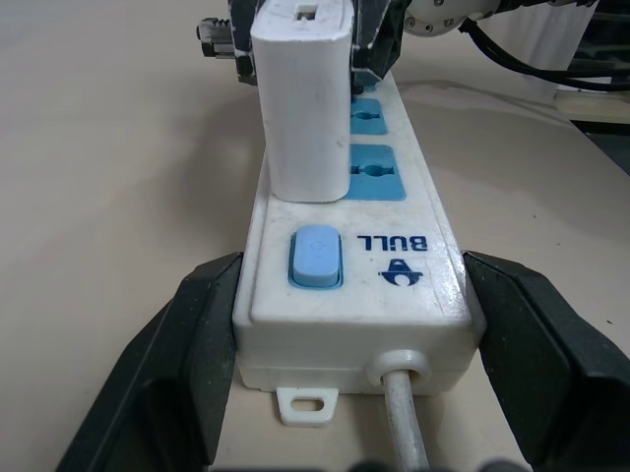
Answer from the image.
[INFO] power strip (x, y): (394,270)
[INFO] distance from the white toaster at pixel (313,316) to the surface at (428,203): Not visible.
[INFO] the white charger camera distance: 8.8 centimetres.
